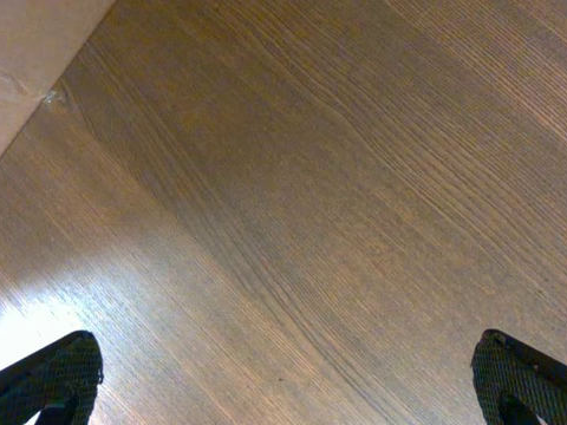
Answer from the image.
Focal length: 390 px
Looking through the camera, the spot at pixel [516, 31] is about 12.2 inches away.
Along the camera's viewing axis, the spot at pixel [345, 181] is 13.4 inches out.
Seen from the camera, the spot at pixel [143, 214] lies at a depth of 15.2 inches.
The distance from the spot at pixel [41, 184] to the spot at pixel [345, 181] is 12.7 inches.
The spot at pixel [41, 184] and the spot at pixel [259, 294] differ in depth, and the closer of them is the spot at pixel [259, 294].
